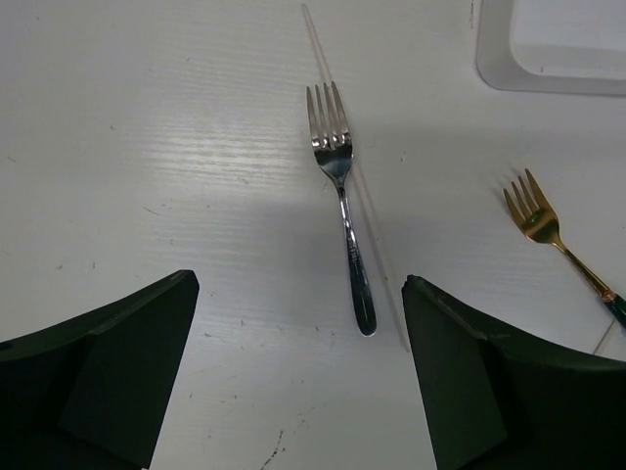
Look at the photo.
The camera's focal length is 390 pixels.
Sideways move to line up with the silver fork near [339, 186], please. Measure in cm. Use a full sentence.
Taken left-right from the claw, the silver fork near [339, 186] is located 2.2 cm right.
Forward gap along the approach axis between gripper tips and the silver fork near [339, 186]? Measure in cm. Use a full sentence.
Moving straight along its axis, the tool tip reaches the level of the silver fork near [339, 186] after 9.9 cm.
